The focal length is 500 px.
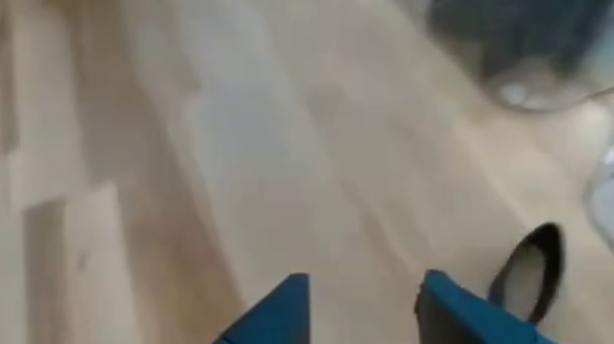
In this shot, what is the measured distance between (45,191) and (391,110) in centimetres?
18.4

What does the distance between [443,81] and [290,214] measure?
5.03 inches

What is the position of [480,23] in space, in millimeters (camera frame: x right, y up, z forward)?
(100, 85, 289)

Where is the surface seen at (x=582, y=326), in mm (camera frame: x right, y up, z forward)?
(116, -65, 200)

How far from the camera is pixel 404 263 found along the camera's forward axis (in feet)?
0.722

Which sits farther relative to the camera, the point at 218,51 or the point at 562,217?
the point at 218,51

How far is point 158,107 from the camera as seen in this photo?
28.4 centimetres

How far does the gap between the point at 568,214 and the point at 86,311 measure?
0.224m

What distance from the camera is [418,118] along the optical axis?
0.275 metres

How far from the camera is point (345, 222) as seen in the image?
0.768 feet

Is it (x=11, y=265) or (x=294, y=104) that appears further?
(x=294, y=104)

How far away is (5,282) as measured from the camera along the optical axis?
218mm

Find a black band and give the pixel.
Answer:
(529,272)

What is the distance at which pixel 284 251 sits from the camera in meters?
0.225

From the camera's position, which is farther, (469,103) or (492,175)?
(469,103)

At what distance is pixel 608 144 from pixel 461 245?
0.354ft

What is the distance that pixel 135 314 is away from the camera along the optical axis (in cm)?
20.8

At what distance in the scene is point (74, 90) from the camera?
0.964 feet
